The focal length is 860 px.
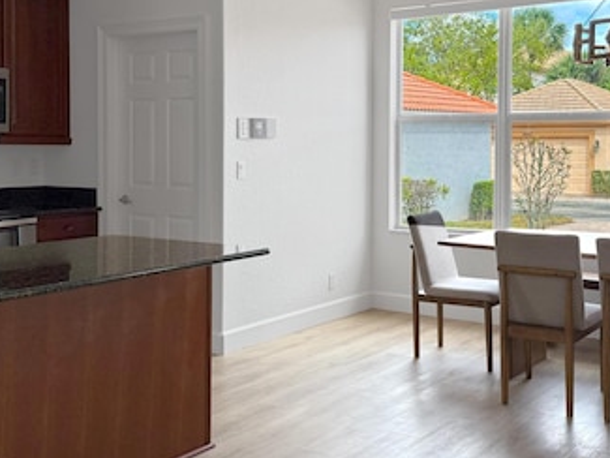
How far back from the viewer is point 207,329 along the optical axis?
3.68 m

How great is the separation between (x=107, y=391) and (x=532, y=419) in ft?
6.54

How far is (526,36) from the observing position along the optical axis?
596 cm

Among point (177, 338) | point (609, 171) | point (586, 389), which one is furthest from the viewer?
point (609, 171)

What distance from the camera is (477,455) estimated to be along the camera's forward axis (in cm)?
367

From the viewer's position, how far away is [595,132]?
18.8 ft

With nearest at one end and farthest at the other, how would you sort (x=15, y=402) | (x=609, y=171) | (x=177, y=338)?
(x=15, y=402) → (x=177, y=338) → (x=609, y=171)

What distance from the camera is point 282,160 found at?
578 centimetres

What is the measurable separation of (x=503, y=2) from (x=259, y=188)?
86.2 inches

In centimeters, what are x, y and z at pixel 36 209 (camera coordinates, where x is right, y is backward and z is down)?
(-174, -570, -13)

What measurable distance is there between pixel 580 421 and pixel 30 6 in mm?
4253

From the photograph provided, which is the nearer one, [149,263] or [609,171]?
[149,263]

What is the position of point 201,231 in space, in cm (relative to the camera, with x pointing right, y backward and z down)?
(-64, -544, 1)

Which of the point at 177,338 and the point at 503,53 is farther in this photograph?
the point at 503,53

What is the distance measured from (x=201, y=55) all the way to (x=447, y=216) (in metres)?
2.30

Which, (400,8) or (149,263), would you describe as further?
(400,8)

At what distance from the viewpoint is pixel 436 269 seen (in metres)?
5.17

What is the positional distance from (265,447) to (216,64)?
8.06 feet

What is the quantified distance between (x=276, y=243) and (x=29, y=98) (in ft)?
6.25

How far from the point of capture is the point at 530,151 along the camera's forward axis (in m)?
6.04

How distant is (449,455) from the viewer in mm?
3681

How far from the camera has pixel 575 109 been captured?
19.0 feet

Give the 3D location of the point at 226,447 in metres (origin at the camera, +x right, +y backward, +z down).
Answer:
(-0.33, -3.79, 0.93)
